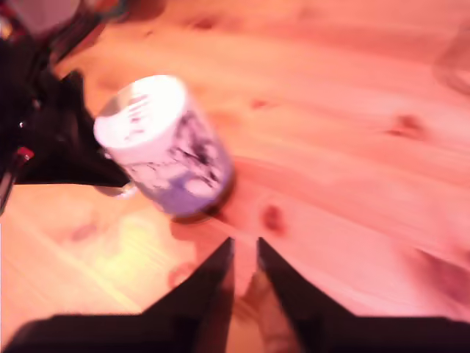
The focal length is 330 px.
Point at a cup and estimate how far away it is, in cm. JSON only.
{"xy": [152, 129], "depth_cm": 22.7}
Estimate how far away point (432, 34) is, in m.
0.355
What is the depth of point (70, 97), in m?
0.238
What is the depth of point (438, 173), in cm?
27.1
